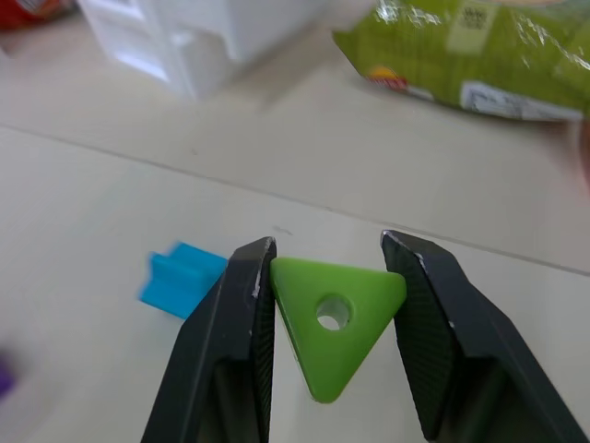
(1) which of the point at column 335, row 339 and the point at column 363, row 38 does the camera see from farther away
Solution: point at column 363, row 38
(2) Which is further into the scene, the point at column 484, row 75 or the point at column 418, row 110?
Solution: point at column 418, row 110
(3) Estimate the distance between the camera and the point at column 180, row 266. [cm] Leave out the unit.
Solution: 15.3
